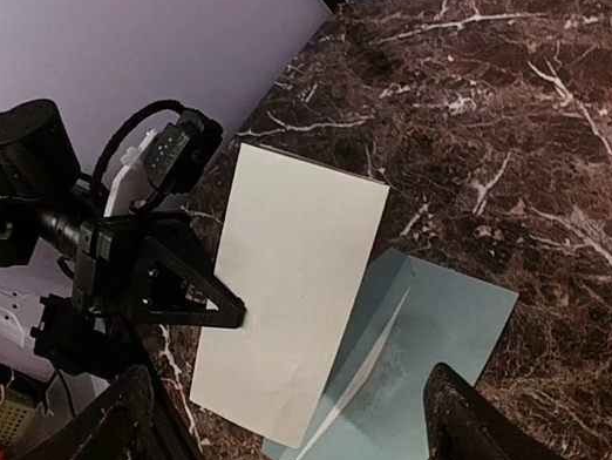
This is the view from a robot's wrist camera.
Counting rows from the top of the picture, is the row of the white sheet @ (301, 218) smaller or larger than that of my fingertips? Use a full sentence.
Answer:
The row number is smaller for the white sheet @ (301, 218).
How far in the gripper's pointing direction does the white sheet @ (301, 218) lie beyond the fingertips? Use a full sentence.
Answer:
Only counting the approach direction, the white sheet @ (301, 218) is forward of the fingertip plane by 0.121 m.
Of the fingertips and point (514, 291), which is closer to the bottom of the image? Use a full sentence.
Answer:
The fingertips are closer to the bottom edge than point (514, 291).
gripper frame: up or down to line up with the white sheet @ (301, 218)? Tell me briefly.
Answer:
It's down.
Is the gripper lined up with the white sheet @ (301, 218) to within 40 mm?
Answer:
yes
